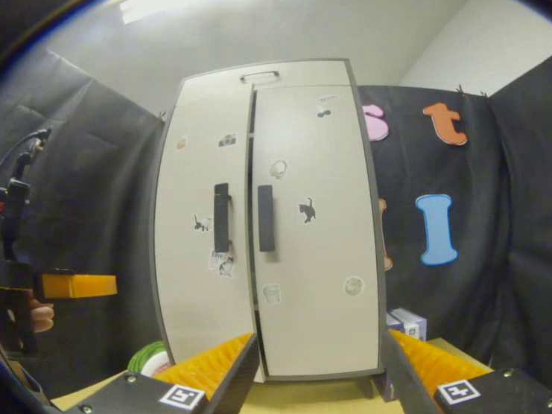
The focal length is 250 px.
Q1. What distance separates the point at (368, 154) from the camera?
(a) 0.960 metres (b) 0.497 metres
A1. b

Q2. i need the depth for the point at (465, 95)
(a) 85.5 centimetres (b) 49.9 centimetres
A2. a

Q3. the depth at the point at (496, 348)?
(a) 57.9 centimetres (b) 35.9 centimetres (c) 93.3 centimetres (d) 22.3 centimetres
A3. a

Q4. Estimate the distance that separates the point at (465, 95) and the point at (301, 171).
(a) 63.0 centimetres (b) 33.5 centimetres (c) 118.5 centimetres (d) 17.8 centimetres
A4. c

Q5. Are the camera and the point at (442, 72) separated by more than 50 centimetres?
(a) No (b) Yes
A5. b

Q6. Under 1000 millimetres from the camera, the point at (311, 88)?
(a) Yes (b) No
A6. a

